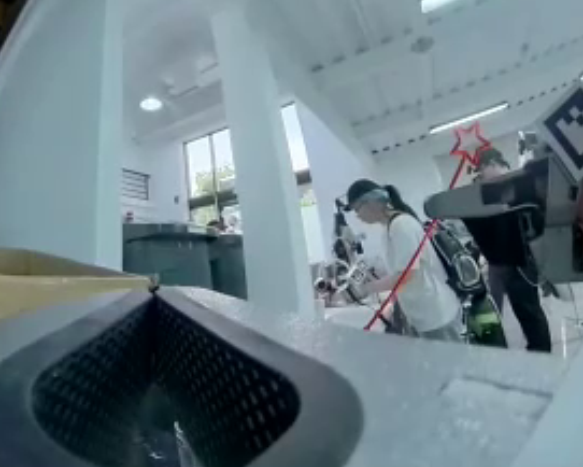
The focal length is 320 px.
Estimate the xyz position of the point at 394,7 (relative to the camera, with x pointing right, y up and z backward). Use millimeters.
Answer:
(1010, 1765, -2434)

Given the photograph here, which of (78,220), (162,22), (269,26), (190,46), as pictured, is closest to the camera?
(78,220)

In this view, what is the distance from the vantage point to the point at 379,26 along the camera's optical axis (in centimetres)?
265.6

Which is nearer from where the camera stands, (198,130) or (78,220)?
(78,220)

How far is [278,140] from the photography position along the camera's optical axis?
1.628 metres

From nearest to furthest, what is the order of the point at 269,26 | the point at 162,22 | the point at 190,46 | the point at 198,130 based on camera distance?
1. the point at 269,26
2. the point at 162,22
3. the point at 190,46
4. the point at 198,130

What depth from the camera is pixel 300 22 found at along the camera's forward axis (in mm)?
2343

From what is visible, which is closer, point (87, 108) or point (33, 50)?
point (87, 108)

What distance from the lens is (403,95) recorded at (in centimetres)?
421.7

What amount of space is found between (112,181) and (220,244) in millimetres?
979

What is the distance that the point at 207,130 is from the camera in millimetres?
5429

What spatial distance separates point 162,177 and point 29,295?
18.573 feet

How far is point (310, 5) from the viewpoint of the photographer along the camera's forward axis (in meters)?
2.167

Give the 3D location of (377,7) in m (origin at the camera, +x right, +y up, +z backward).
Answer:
(0.845, 1.742, -2.384)

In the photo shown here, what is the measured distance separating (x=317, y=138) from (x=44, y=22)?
5.213 metres

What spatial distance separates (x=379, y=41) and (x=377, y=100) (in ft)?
4.273

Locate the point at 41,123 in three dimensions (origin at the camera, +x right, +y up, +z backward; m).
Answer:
(-0.978, 0.394, -0.987)

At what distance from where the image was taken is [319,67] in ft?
10.206

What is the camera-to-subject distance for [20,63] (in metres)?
1.171

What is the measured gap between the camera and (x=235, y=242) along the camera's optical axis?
5.988ft

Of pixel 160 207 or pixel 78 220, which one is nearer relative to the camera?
pixel 78 220

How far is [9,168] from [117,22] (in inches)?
34.06

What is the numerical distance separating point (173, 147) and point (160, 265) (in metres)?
5.307
